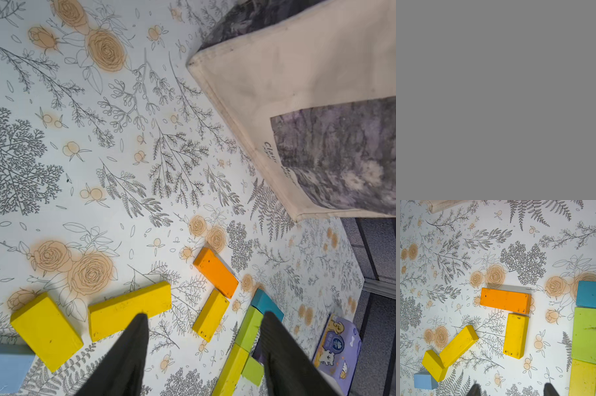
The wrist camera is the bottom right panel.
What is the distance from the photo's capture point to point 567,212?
0.717 feet

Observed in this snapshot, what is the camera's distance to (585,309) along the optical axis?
0.184 metres

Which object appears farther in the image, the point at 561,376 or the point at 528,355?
the point at 528,355

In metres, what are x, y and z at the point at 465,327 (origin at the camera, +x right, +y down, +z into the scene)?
(-0.056, 0.049, 0.286)

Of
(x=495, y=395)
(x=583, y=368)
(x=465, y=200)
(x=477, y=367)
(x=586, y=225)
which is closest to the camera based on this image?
(x=583, y=368)

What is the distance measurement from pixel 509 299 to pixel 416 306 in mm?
260

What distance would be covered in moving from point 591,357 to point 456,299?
24.9 centimetres

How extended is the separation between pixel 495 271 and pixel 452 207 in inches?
7.08

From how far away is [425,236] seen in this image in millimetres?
393

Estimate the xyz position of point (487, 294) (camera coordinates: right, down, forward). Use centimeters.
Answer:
(-1.6, -0.4, 26.6)

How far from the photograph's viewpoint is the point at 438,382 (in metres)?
0.337

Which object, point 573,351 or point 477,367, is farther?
point 477,367

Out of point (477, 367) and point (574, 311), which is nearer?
point (574, 311)

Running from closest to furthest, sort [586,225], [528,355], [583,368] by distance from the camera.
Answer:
1. [583,368]
2. [586,225]
3. [528,355]

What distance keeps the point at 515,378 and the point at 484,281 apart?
16.0cm

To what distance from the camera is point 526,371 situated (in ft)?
0.772

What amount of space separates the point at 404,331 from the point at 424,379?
0.140 metres

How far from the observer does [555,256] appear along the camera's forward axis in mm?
223

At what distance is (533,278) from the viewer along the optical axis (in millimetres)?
239

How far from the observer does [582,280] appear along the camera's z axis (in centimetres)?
20.1

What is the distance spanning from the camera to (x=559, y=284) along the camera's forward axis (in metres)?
0.217

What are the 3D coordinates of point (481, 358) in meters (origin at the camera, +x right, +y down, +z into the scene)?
(-0.028, 0.101, 0.282)

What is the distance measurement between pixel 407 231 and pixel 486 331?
345mm
